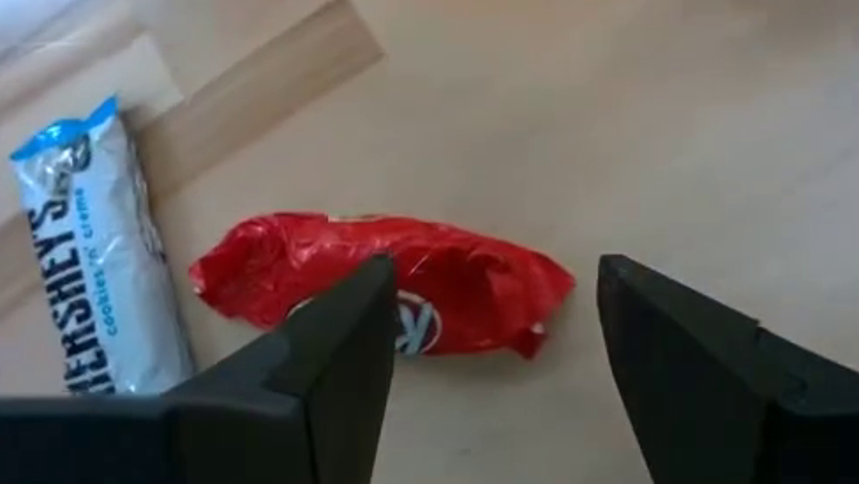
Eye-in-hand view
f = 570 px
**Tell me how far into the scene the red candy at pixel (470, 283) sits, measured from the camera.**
5.0 in

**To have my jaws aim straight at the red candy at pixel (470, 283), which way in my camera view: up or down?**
down

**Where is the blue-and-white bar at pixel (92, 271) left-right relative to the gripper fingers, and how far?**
3.8 in to the left

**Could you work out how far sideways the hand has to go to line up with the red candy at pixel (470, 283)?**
0.2 in to the left

